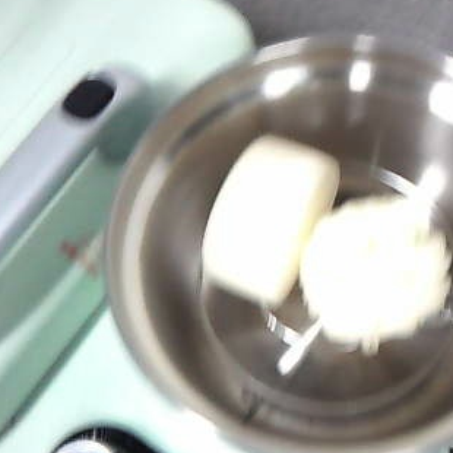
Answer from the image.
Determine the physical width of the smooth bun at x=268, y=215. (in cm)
3.7 cm

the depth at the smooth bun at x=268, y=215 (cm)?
23.5 cm

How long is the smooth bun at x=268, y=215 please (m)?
0.061 m

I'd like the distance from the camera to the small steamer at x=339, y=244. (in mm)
229 mm

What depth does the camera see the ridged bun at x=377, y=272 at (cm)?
22.6 cm

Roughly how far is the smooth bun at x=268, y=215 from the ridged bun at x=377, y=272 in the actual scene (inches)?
1.7 in

